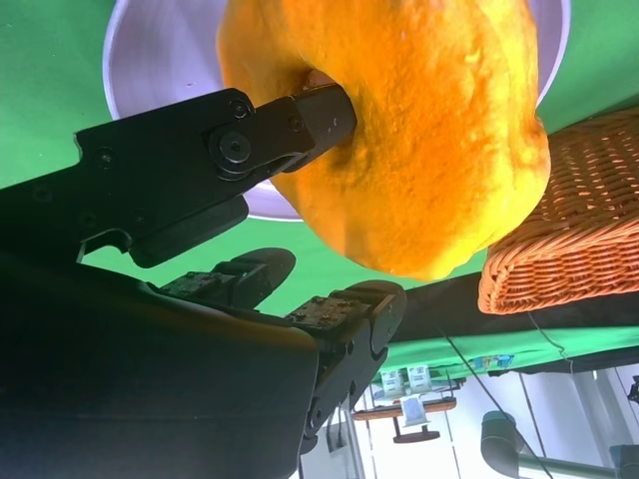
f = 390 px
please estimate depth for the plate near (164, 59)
0.155 metres
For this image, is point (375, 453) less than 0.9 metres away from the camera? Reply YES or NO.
NO
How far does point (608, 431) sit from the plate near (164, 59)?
1.762 metres
